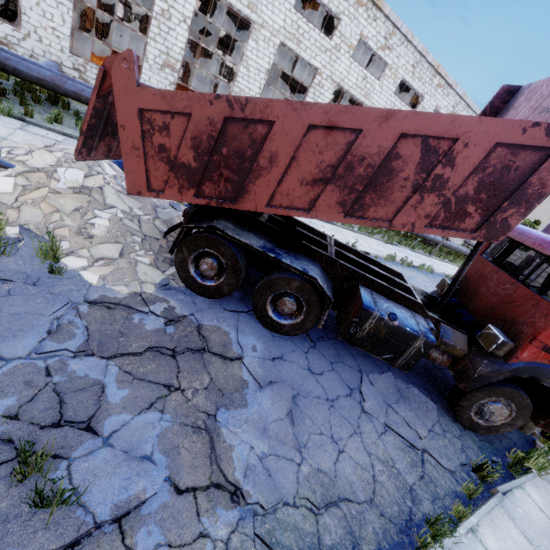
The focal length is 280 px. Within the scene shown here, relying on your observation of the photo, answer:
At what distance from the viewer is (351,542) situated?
2959 mm

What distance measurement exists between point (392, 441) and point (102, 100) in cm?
682

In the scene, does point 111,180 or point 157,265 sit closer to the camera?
point 157,265

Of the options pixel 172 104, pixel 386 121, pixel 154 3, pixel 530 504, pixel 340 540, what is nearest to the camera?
pixel 340 540

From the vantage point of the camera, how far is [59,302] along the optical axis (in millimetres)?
3758

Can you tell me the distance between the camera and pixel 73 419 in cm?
271

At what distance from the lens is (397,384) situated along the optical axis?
223 inches

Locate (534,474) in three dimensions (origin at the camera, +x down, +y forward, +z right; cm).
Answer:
(365, 502, 473)

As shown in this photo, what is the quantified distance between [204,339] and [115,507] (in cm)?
228

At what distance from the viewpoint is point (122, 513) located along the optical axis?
232 cm

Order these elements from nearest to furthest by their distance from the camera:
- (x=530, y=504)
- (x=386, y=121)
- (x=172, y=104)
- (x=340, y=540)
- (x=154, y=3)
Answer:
(x=340, y=540), (x=386, y=121), (x=172, y=104), (x=530, y=504), (x=154, y=3)

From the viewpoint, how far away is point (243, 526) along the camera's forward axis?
267 cm

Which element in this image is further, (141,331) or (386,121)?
(141,331)

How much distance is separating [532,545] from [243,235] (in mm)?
6261

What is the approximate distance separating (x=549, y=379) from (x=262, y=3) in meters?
18.8

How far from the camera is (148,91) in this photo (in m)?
3.71

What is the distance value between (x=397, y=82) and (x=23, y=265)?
23.4 m

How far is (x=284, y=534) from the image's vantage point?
108 inches

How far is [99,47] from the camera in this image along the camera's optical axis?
15.0m

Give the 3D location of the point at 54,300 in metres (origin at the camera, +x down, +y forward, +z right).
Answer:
(0.35, 3.75, -3.01)

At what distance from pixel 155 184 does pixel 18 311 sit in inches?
95.9

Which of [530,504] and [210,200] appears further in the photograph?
[530,504]

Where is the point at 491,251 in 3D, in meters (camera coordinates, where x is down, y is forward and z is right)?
(-2.80, 32.56, 25.59)
